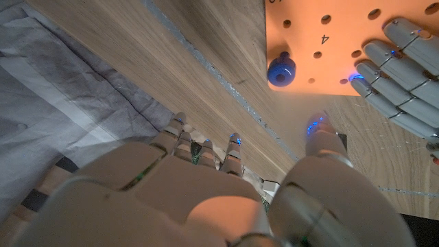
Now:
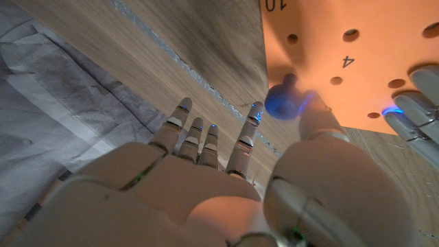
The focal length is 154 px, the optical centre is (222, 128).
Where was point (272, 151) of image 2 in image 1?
[263, 127]
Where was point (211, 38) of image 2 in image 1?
[218, 19]
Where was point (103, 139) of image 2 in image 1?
[100, 125]
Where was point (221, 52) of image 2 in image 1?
[225, 31]
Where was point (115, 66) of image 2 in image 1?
[113, 52]
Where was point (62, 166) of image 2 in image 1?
[58, 152]
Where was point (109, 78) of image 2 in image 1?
[103, 65]
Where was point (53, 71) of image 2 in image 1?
[46, 56]
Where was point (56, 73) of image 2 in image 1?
[49, 58]
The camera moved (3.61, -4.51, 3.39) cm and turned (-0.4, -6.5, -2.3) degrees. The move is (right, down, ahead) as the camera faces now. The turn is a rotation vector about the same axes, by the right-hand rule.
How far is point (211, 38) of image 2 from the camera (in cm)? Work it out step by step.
Match in image 1: (218, 19)
Lens distortion: small, but non-square pixels can throw off triangulation
Depth by eye ≈ 17.3 cm
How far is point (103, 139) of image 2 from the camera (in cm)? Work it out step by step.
Match in image 1: (100, 125)
Lens distortion: small
Without the rotation = (100, 125) rotated by (0.4, 6.5, 2.3) degrees = (126, 120)
Parallax in x = 126 − 103 = 23 px
Pixels from centre = 126 − 222 = -96 px
Depth = (focal length × move right − pixels from centre × move ahead) / parallax = (154 × 3.61 − (-96) × 3.39) / 23 = (555.94 − (-325.44)) / 23 = 881.38 / 23 = 38.3 cm
